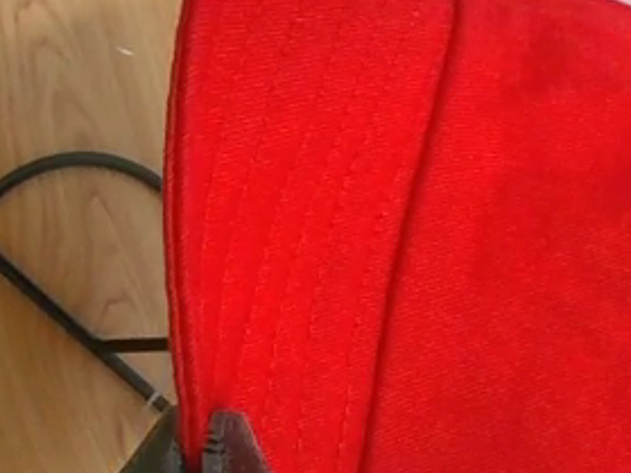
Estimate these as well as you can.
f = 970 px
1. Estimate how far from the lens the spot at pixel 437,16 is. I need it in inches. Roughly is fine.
Estimated at 8 in.
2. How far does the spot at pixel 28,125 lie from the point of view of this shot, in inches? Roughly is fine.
The depth is 13 in.
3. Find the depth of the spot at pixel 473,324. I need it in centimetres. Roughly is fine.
I'd say 19 cm.
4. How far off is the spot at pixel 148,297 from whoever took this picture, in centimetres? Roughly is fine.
Around 38 cm.
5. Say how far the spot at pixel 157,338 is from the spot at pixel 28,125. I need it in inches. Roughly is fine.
My estimate is 4 in.
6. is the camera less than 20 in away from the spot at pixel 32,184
yes
